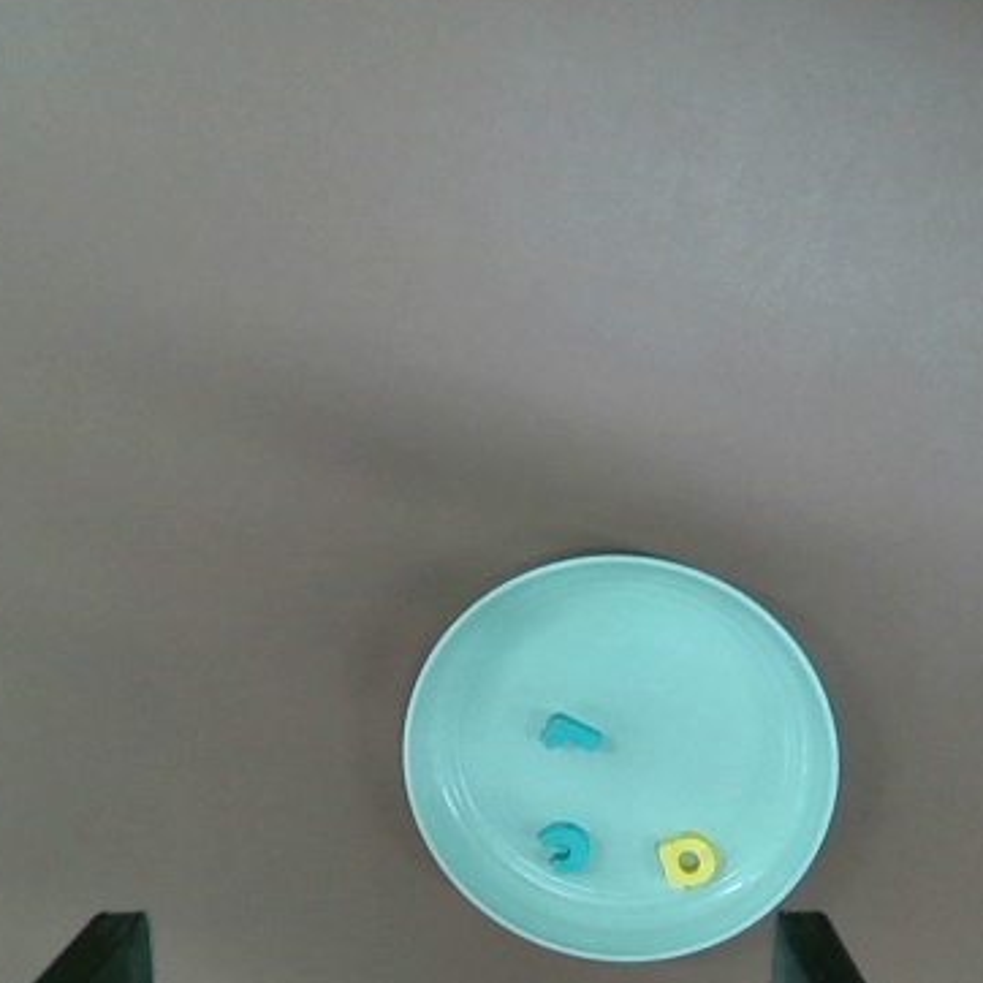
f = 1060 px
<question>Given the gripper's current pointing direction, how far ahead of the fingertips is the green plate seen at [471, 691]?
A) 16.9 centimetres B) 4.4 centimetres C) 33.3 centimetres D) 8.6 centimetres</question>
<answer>C</answer>
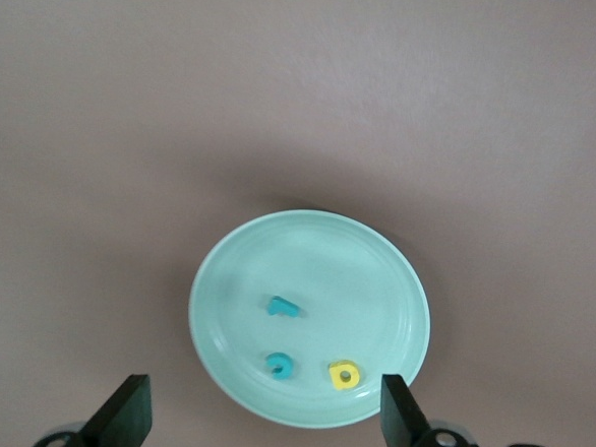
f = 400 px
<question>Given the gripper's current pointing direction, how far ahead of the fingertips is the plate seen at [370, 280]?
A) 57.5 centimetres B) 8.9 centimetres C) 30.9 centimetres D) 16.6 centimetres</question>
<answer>D</answer>
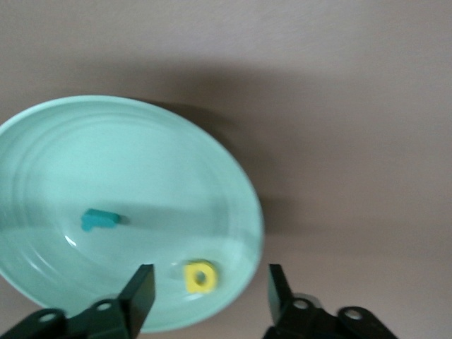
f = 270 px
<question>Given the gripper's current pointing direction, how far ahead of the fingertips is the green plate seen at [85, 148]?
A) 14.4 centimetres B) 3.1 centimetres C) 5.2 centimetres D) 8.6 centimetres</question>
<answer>B</answer>
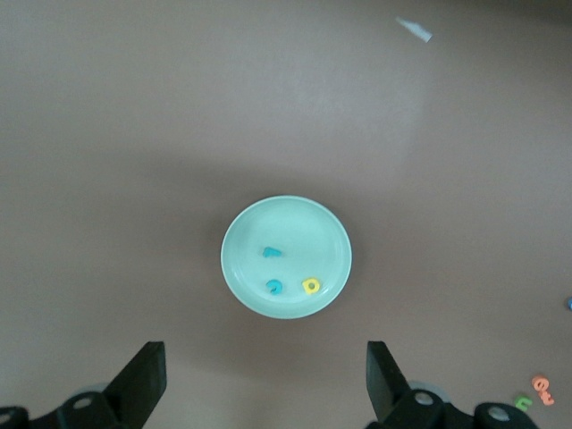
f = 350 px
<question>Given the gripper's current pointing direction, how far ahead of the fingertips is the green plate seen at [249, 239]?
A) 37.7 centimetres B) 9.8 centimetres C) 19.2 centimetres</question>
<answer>A</answer>
